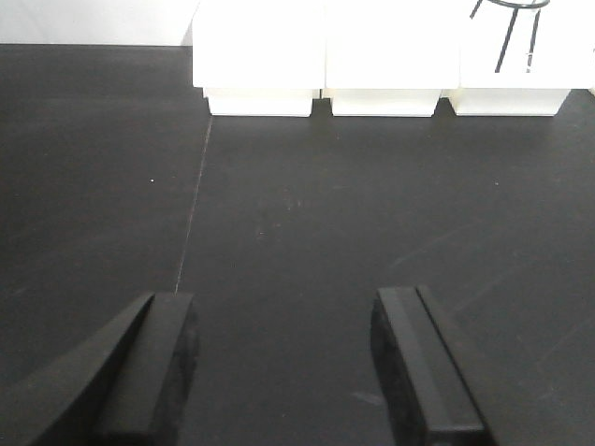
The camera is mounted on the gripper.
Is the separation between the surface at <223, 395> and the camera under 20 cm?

no

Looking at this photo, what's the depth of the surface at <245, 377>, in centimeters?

33.5 cm

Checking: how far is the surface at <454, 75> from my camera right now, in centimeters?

53.6 cm

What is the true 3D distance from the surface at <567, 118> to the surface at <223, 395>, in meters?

0.539 m

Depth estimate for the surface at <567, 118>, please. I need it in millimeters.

594 mm

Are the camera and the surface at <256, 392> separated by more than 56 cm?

no

